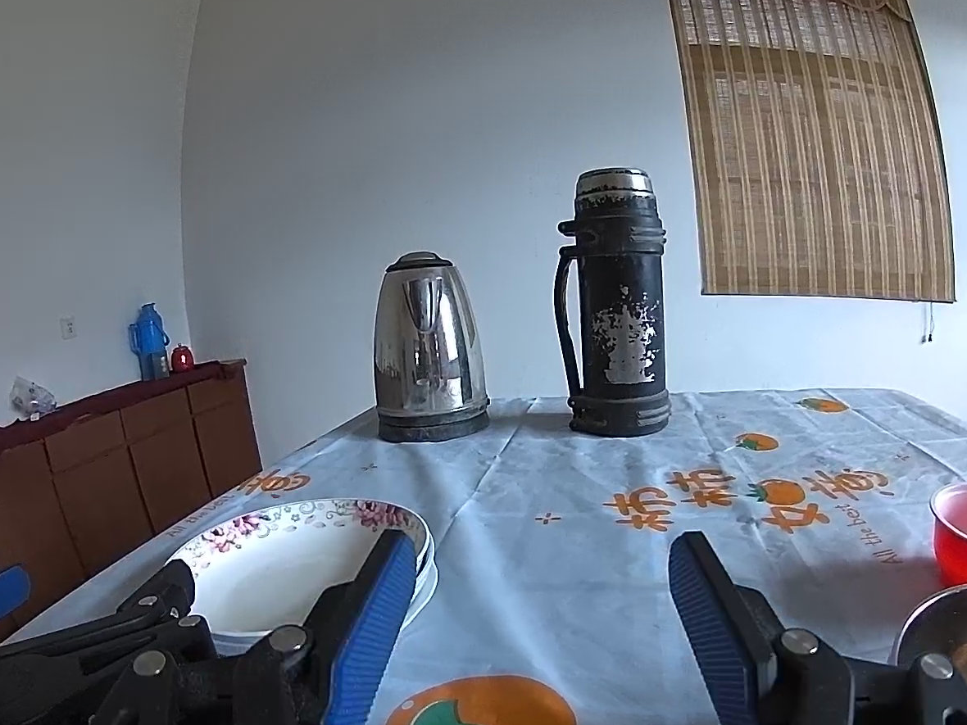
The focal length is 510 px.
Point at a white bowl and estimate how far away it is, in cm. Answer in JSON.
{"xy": [263, 567], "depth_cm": 30.6}
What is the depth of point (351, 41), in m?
1.752
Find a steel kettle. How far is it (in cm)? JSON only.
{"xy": [427, 337], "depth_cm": 64.3}
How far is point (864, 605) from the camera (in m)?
0.246
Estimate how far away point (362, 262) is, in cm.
199.7
